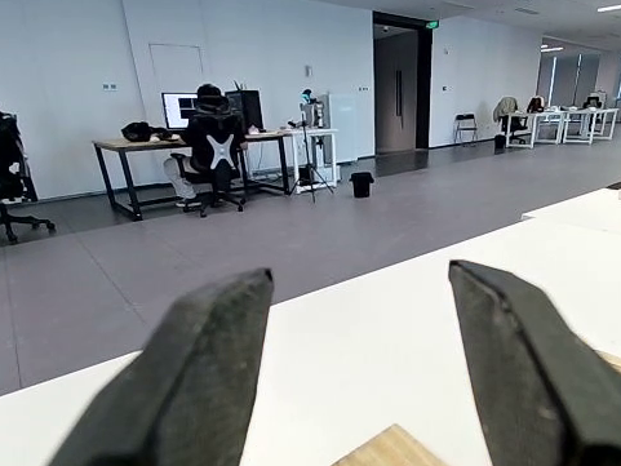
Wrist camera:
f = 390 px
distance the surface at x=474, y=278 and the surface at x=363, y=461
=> about 19.2 centimetres
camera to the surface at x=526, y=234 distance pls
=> about 69.9 centimetres
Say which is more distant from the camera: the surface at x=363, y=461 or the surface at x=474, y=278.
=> the surface at x=363, y=461
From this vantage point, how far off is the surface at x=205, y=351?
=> about 6.4 centimetres
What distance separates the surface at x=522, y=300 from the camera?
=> about 6.8 centimetres
